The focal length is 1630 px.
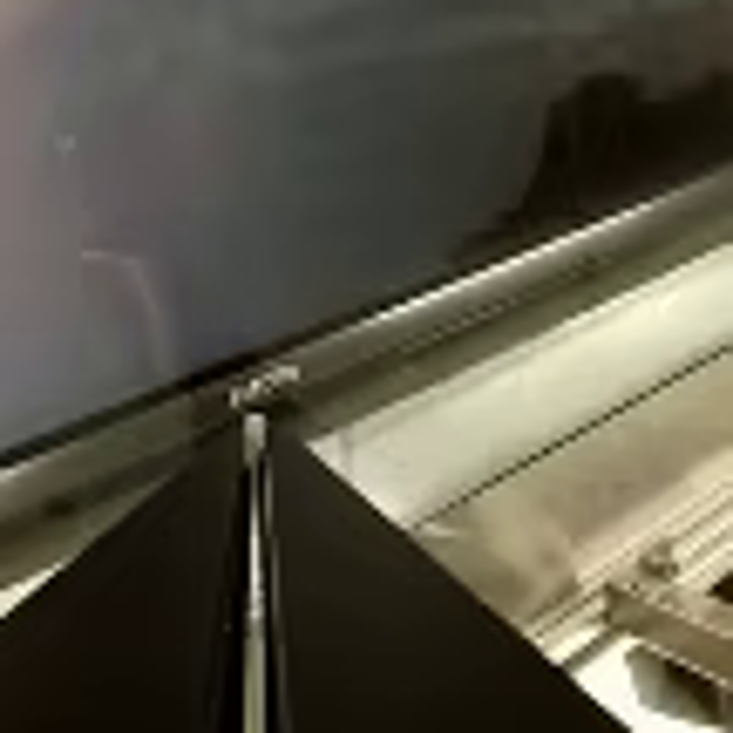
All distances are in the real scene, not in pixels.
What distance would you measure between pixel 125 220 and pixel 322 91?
0.087m

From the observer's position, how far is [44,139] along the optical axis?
1.355 ft

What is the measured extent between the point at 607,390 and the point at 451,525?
0.320 feet

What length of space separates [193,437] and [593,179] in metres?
0.219

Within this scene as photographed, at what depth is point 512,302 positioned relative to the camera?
0.575 metres

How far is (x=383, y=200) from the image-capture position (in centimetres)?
52.3

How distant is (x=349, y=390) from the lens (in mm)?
510

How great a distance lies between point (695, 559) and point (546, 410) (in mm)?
90

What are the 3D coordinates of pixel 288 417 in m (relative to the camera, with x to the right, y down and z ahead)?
(-0.023, 0.015, 0.491)

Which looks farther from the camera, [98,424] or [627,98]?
[627,98]

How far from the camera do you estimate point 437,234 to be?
546 mm

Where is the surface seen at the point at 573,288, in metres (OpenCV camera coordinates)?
(0.075, -0.029, 0.598)

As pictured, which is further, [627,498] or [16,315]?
[627,498]

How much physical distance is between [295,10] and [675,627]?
0.237 m

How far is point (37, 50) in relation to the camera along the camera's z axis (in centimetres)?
40.9

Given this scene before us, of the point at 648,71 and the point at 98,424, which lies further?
the point at 648,71

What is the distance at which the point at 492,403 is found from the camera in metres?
0.551

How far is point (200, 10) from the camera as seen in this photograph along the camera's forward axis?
1.477ft

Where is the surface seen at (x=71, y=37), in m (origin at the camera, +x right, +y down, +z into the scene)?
(-0.077, -0.086, 0.417)

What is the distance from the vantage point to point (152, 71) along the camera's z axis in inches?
17.30

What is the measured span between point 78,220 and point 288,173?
8.2cm
